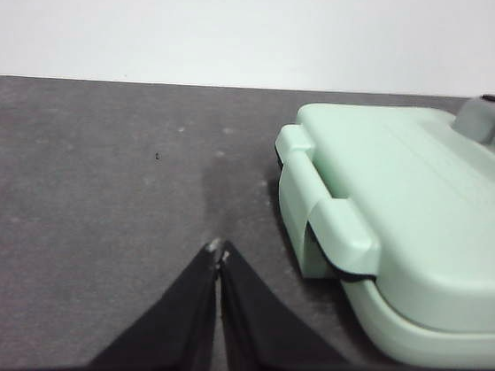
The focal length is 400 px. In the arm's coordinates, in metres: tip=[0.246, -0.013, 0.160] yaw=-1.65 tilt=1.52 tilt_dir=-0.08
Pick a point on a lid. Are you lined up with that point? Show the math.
Lid: pixel (405, 216)
Where the gripper would land if lowered straight down: below the image
Error right in the image ~ 0.114 m
Error up in the image ~ 0.105 m
Image right, in the arm's axes = (cos(yaw), sin(yaw)) = (cos(-1.65), sin(-1.65)) = (-0.079, -0.997)
Image up, in the arm's axes = (-sin(yaw), cos(yaw)) = (0.997, -0.079)
Move = error right * image right + error up * image up = 0.114 * (-0.079, -0.997) + 0.105 * (0.997, -0.079) = (0.096, -0.122) m
Goal = tip + move = (0.246, -0.013) + (0.096, -0.122) = (0.342, -0.135) m
Length of the move = sqrt(0.096**2 + (-0.122)**2) = 0.155 m
Lined up (within 0.02 m)? 0.155 >= 0.02, so no
